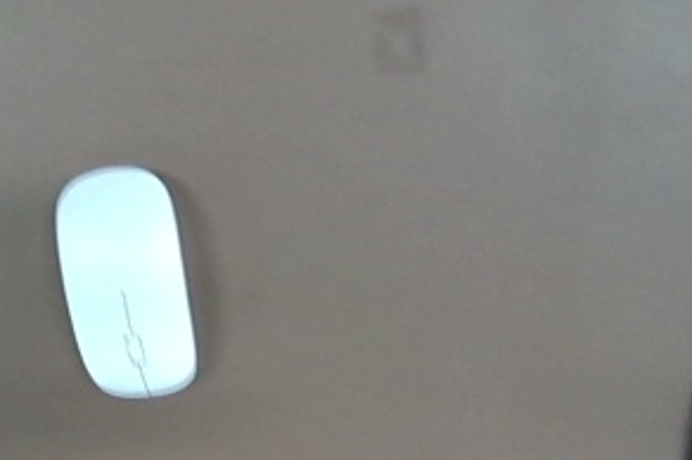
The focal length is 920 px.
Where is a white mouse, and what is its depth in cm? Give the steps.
Location: (117, 214)
Opposite edges: (107, 169), (142, 397)
Size in pixels = sqrt((142 - 107)^2 + (397 - 169)^2) = 231 px
Real size ≈ 11.5 cm
Distance = focal length * real size / size in pixels = 920 * 11.5 / 231 = 45.8 cm
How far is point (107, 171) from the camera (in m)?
0.440
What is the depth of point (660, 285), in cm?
45.2
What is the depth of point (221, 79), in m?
0.432
